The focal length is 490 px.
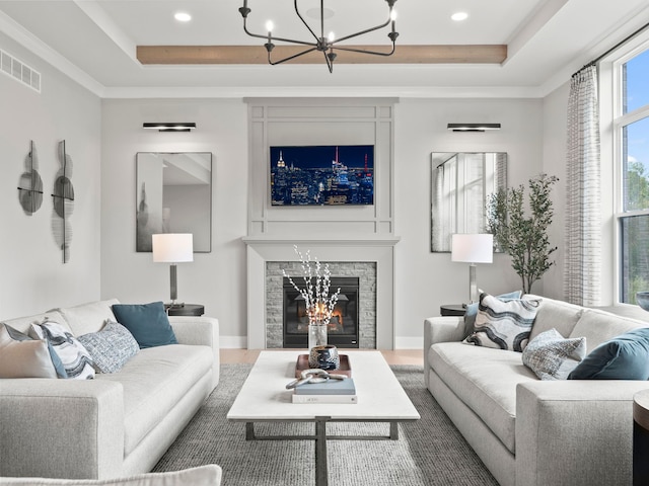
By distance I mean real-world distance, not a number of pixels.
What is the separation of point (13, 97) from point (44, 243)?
1.24 m

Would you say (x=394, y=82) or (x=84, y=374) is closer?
(x=84, y=374)

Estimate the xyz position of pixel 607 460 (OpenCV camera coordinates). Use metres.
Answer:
(1.10, 0.84, 1.91)

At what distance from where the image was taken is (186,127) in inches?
215

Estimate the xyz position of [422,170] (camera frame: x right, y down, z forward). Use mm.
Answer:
(1100, -815, 5531)

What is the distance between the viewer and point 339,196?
547 centimetres

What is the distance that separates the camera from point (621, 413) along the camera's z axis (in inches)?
74.8

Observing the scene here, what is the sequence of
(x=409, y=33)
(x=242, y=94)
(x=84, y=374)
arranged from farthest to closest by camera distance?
(x=242, y=94), (x=409, y=33), (x=84, y=374)

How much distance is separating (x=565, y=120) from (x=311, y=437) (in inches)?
162

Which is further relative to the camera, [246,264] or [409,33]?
[246,264]

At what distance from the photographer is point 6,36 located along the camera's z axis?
3.81m

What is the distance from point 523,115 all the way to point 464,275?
1.91 metres

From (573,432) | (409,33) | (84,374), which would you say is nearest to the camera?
(573,432)

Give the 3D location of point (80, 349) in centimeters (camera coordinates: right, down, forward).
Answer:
(-130, 57, 262)

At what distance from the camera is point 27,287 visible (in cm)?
409

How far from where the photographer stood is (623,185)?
4.28m

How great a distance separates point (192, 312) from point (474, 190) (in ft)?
10.8

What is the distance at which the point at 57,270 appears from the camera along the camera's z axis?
4578 millimetres

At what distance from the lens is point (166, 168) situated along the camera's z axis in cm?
553

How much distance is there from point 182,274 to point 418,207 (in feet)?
9.09

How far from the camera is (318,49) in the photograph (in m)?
2.97

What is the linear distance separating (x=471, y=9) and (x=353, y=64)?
1222 millimetres

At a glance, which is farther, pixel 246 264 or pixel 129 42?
pixel 246 264
